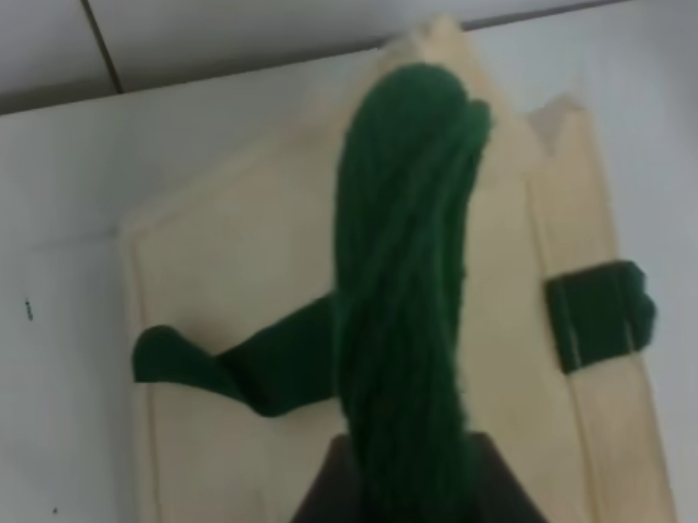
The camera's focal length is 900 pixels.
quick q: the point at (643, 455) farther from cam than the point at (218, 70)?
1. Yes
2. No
2.
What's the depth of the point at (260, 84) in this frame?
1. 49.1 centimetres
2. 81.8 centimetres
1.
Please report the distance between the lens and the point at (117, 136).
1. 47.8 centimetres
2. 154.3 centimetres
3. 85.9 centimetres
1.
